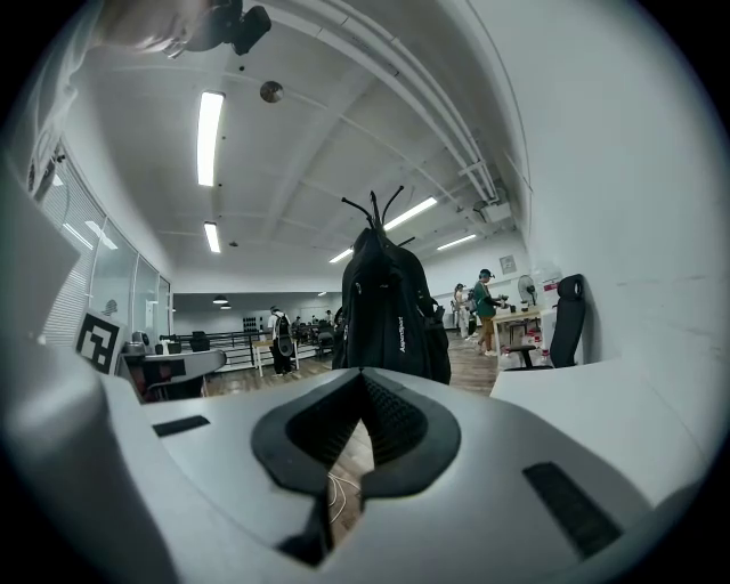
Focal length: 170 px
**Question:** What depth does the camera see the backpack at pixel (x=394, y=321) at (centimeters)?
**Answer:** Approximately 49 centimeters.

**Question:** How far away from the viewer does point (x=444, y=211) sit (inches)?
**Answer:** 153 inches, roughly.

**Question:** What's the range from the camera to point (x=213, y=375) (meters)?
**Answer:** 3.15 meters from the camera.

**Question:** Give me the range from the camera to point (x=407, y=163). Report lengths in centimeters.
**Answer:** 264 centimeters, roughly.

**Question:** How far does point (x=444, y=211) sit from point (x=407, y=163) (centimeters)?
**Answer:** Estimated: 176 centimeters.

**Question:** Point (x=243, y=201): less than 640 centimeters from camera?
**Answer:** Yes.

